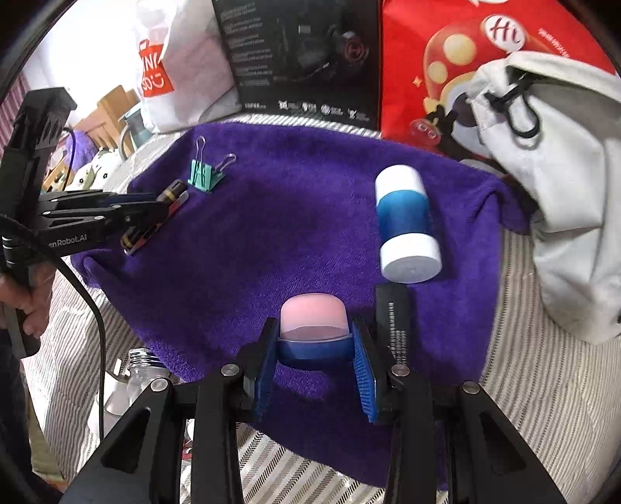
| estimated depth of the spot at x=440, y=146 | 7.7 inches |
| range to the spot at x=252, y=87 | 10.5 inches |
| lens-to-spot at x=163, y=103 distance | 10.4 inches |
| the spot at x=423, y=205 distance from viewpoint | 5.3 inches |
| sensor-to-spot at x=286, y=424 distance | 4.1 inches |
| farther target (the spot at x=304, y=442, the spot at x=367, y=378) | the spot at x=304, y=442 |
